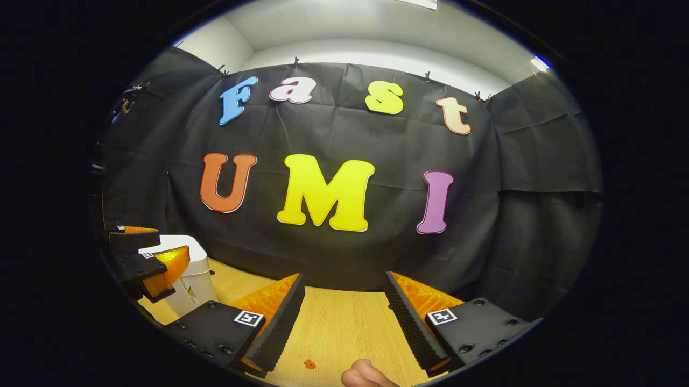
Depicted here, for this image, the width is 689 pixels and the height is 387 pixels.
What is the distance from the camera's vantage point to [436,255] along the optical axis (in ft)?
2.201

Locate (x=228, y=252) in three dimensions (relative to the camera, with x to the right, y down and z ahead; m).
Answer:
(-0.568, 0.300, 0.653)

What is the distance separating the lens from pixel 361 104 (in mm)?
744

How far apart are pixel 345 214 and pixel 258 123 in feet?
2.124

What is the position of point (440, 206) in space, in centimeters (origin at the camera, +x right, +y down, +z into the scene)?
(41.4, 3.8, 66.6)

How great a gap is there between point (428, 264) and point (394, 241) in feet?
0.759

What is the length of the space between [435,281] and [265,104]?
134.1 cm

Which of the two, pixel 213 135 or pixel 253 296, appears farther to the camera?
pixel 213 135

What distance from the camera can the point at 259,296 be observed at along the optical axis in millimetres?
95

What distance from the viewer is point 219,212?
647 mm

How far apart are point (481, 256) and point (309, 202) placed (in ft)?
3.007

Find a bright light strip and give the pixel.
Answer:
(420, 0)

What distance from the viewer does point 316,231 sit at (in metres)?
0.664

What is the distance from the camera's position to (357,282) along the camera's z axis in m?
0.695

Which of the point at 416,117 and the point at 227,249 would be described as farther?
the point at 416,117

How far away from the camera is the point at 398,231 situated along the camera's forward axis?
0.668m

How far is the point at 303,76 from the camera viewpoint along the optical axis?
73.7 centimetres
